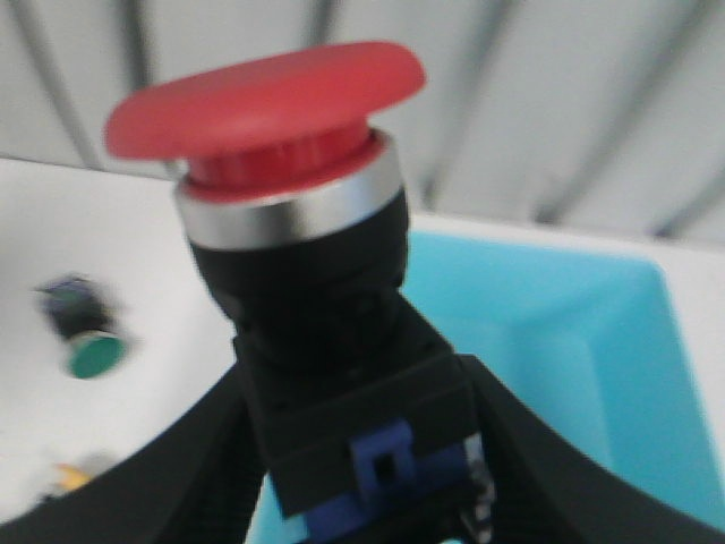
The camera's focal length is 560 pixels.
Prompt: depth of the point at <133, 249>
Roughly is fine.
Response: 48 centimetres

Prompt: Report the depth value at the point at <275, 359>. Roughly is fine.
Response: 9 centimetres

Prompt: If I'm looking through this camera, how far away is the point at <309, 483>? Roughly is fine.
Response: 7 centimetres

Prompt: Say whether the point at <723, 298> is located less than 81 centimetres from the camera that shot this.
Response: Yes

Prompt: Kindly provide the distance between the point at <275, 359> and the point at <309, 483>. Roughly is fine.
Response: 3 centimetres

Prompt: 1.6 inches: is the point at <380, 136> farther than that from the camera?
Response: Yes

